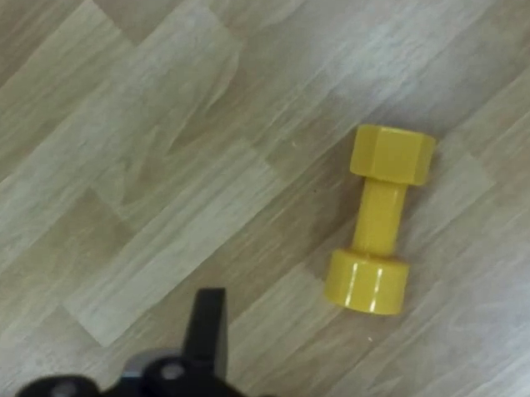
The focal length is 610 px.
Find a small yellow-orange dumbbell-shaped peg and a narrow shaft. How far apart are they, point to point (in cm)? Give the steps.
Small yellow-orange dumbbell-shaped peg: pixel (394, 151), depth ≈ 21.8 cm
Narrow shaft: pixel (383, 193), depth ≈ 22.4 cm
Difference in the image plane ≈ 1.5 cm
Depth difference = 22.4 - 21.8 = 0.6 cm
Straight-line distance = sqrt(difference in the image plane^2 + depth difference^2) = sqrt(1.5^2 + 0.6^2) = 1.6 cm
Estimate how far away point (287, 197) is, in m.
0.25
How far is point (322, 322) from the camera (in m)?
0.26
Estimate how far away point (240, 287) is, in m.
0.26
